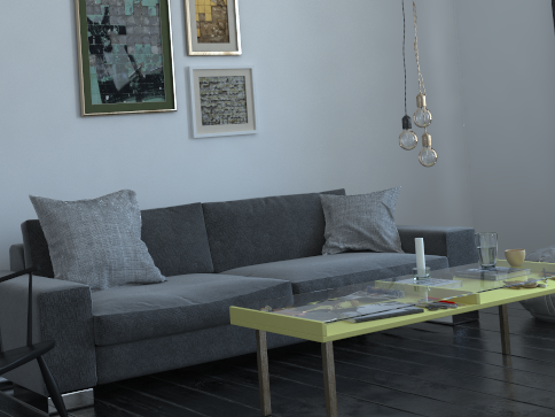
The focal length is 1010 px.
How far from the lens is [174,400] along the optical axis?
4198 millimetres

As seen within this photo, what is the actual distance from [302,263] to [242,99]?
125 cm

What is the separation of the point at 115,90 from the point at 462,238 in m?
2.02

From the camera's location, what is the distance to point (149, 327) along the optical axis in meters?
4.30

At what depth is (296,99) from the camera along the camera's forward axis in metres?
6.11

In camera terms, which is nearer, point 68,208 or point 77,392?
point 77,392

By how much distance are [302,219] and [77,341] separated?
1.79 meters

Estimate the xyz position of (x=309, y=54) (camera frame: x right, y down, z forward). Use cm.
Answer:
(19, -94, 616)

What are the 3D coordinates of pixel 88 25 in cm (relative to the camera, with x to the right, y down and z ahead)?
(-101, -98, 538)

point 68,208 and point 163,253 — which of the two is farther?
point 163,253

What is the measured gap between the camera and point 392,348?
484 centimetres

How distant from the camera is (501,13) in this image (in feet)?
21.1

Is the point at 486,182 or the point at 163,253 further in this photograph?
the point at 486,182

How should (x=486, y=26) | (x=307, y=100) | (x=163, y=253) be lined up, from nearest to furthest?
1. (x=163, y=253)
2. (x=307, y=100)
3. (x=486, y=26)

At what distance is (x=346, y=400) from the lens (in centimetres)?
396

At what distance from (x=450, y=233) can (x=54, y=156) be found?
2.09 metres

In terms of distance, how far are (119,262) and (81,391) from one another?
712 mm

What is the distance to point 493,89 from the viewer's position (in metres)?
6.58

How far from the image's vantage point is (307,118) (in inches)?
242

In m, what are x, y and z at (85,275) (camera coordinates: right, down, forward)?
(-0.86, 0.29, 4.65)

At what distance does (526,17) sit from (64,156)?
2995mm

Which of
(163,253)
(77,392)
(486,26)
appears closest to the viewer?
(77,392)

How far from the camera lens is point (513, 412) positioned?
3.59 m
